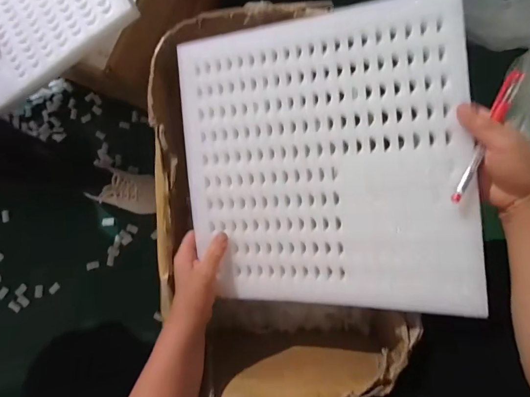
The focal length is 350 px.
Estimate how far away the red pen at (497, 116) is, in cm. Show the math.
Edge pixels: (517, 69), (456, 203)
Actual size across the view ≈ 14.8 cm
Apparent size = √((517 - 456)² + (203 - 69)²) = 147 px
Depth = focal length × actual size / apparent size = 350 × 14.8 / 147 = 35.2 cm
